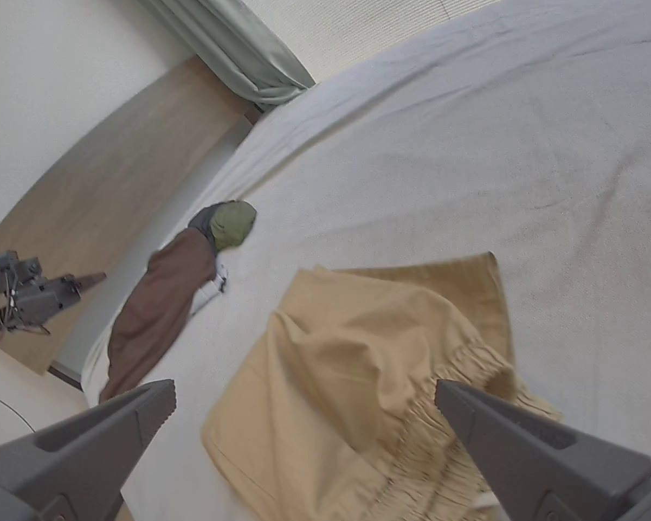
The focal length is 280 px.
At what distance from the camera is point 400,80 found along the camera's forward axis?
0.563 meters

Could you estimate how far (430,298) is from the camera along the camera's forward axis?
0.638 ft

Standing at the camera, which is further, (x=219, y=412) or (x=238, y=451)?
(x=219, y=412)

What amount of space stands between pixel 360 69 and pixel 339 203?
782 mm

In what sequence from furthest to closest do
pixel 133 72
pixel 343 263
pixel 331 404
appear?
pixel 133 72, pixel 343 263, pixel 331 404

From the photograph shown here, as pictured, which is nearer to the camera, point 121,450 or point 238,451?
point 121,450

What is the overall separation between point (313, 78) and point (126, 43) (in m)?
0.899

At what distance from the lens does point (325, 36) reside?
103.5 cm

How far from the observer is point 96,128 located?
2.511 ft

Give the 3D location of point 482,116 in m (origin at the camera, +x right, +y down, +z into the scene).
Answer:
(0.221, -0.195, 0.334)

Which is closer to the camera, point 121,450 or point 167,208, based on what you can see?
point 121,450

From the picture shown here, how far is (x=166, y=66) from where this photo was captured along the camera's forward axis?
39.02 inches

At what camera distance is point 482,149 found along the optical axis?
298 millimetres

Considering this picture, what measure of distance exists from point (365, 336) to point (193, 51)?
148.8 centimetres

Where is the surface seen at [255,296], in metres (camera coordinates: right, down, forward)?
(-0.101, 0.053, 0.395)

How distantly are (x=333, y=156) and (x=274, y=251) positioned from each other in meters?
0.228

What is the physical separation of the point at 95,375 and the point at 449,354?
868 mm

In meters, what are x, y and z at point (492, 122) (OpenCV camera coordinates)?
(0.222, -0.176, 0.314)

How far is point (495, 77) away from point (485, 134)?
0.168 m

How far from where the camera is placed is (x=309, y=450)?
162mm

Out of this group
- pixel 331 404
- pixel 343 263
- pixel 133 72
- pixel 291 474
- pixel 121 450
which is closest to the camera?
pixel 121 450

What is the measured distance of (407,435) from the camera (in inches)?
5.55

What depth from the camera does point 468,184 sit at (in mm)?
282
